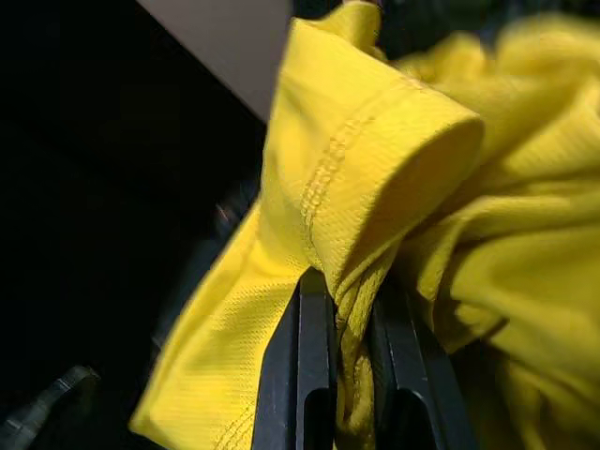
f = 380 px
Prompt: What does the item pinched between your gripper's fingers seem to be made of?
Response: Soft knit fabric

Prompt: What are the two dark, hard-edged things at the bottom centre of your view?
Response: They are the fingers of your gripper.

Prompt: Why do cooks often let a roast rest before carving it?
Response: Resting helps the meat keep its juices when it is cut.

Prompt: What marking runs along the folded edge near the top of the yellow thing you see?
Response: A line of stitching

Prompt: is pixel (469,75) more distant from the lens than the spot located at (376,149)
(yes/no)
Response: yes

